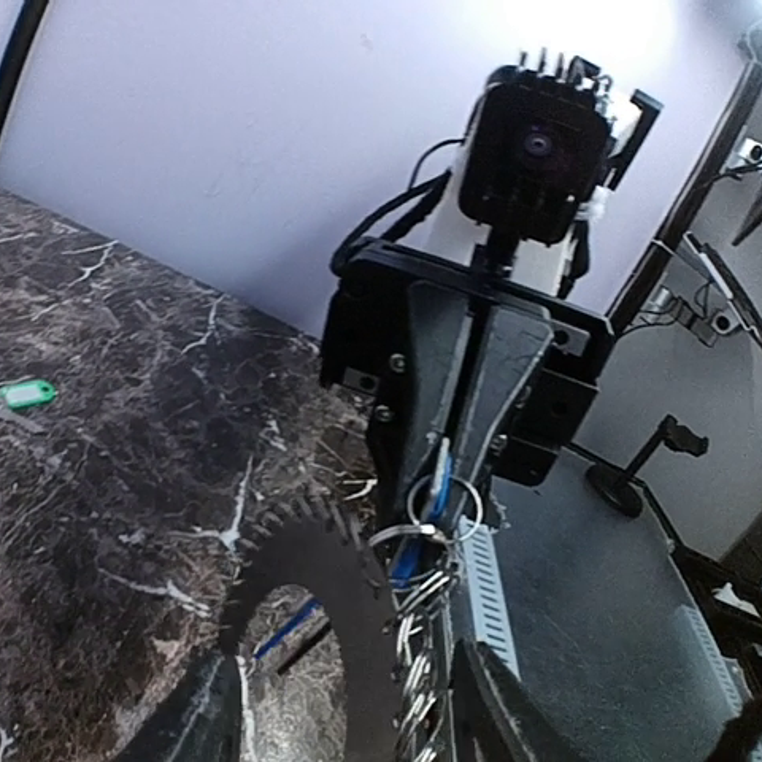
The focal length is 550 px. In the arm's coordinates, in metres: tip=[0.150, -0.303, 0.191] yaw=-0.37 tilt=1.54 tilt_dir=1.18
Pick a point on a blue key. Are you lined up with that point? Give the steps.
Blue key: at (438, 484)
Going straight down, the gripper lands: below the image
Offset right in the image: about 0.014 m
Offset up in the image: about 0.043 m
Image right, in the arm's axes = (cos(yaw), sin(yaw)) = (cos(-0.37), sin(-0.37)) = (0.932, -0.362)
Image up, in the arm's axes = (-sin(yaw), cos(yaw)) = (0.362, 0.932)
Move = offset right * image right + offset up * image up = 0.014 * (0.932, -0.362) + 0.043 * (0.362, 0.932) = (0.029, 0.035) m
Goal = tip + move = (0.150, -0.303) + (0.029, 0.035) = (0.179, -0.268) m
Length of the move = sqrt(0.029^2 + 0.035^2) = 0.045 m
Lined up (within 0.02 m)? 0.045 >= 0.02, so no
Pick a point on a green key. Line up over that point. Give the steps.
Green key: at (19, 391)
Going straight down, the gripper lands: below the image
Offset right in the image: about -0.185 m
Offset up in the image: about 0.266 m
Image right, in the arm's axes = (cos(yaw), sin(yaw)) = (cos(-0.37), sin(-0.37)) = (0.932, -0.362)
Image up, in the arm's axes = (-sin(yaw), cos(yaw)) = (0.362, 0.932)
Move = offset right * image right + offset up * image up = -0.185 * (0.932, -0.362) + 0.266 * (0.362, 0.932) = (-0.076, 0.315) m
Goal = tip + move = (0.150, -0.303) + (-0.076, 0.315) = (0.074, 0.012) m
Length of the move = sqrt((-0.076)^2 + 0.315^2) = 0.324 m
Lined up before the move (within 0.02 m)? 0.324 >= 0.02, so no
